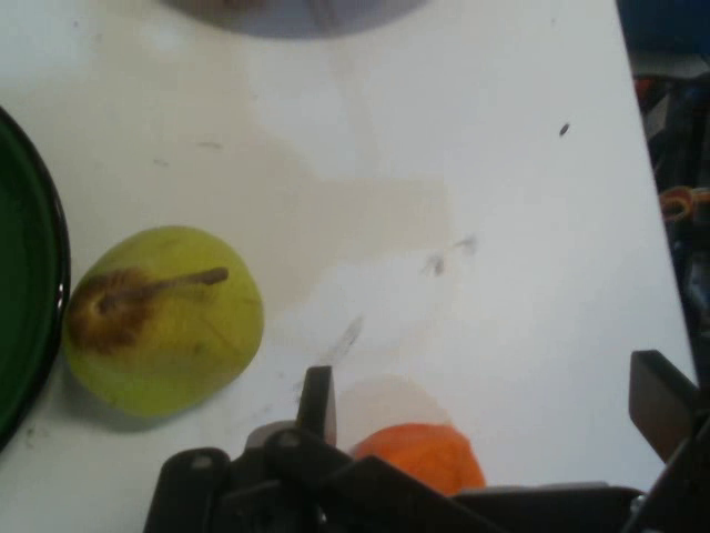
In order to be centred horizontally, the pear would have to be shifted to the right.
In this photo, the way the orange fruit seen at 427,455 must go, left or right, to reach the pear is left.
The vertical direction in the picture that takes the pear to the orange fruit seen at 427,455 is down.
